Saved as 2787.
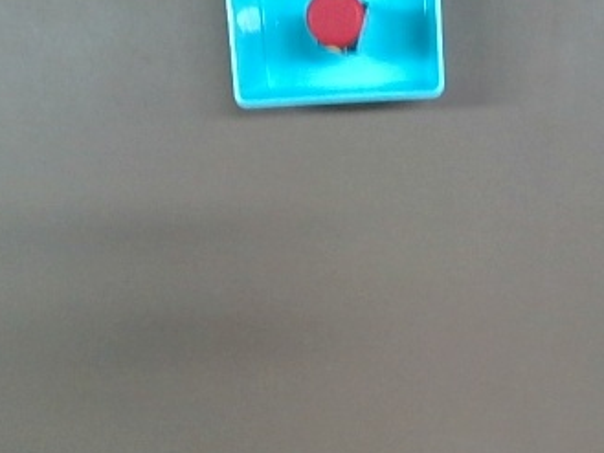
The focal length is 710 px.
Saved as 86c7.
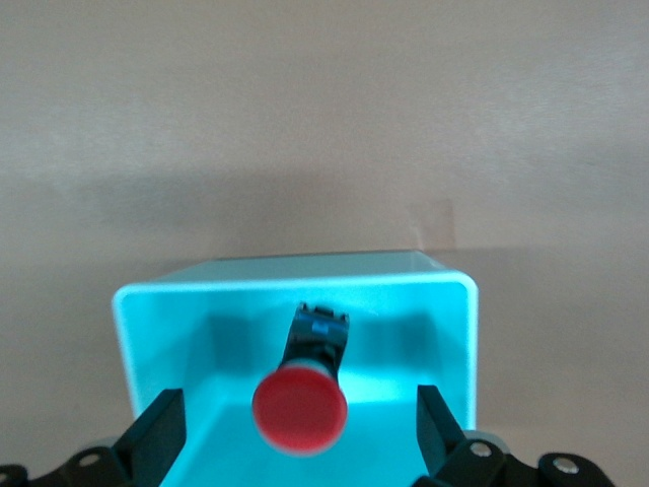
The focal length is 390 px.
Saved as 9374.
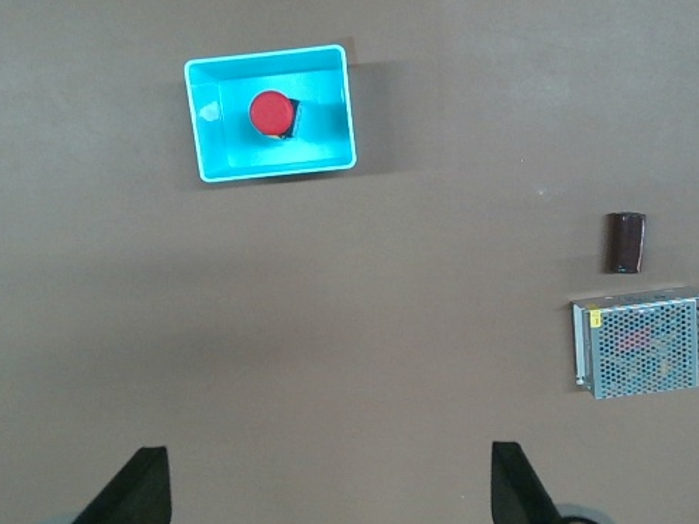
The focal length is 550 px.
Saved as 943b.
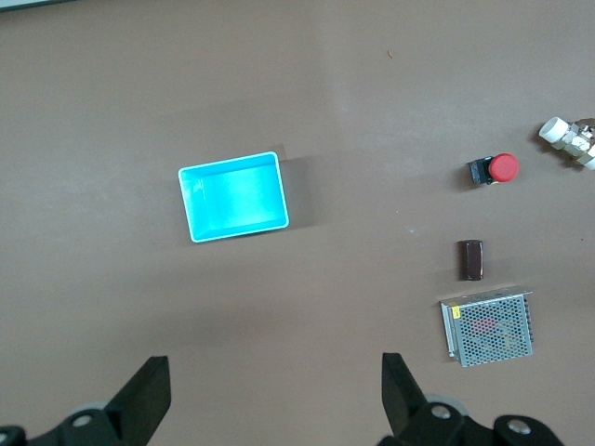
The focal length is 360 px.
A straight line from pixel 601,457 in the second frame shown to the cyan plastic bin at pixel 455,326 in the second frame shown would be 15.9 cm long.
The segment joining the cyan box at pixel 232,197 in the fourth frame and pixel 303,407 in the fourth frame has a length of 37.3 cm.
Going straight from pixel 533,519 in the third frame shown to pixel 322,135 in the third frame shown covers 48.8 cm.
